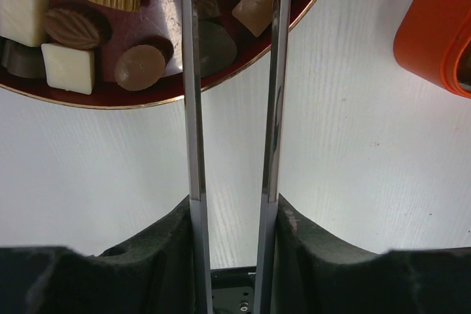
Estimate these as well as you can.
My fingers vs the chocolate at [77, 25]: how far apart, left to right (centimeters)? Answer in a sentence.
Laterally, the chocolate at [77, 25] lies away from the gripper tips by 9.2 centimeters left.

What forward distance along the approach axis separates the fingertips from the orange tin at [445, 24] (centimeters)? Answer in a sentence.
Along where the gripper points, the separation between its tips and the orange tin is 6.8 centimeters.

Could you work out how far sideways the hand needs to shift to line up with the orange tin (centimeters)? Answer in a sentence.
Centering the tool tip on the orange tin calls for a sideways translation of 11.2 centimeters right.

In gripper-forward terms, how far away is the chocolate at [77, 25] from the tips (centimeters)? Answer in a sentence.
The approach depth from the fingertips to the chocolate at [77, 25] is about 8.4 centimeters.

